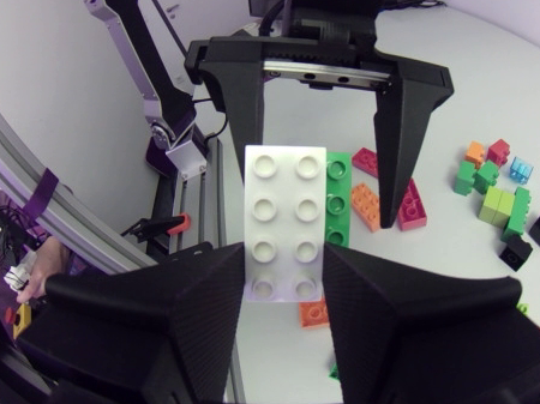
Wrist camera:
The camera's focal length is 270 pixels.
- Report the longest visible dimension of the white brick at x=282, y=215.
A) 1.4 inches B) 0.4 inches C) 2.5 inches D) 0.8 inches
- C
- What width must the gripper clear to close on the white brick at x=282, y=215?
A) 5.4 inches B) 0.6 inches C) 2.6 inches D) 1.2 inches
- D
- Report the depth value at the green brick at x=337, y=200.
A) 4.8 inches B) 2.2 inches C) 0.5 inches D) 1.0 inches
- A
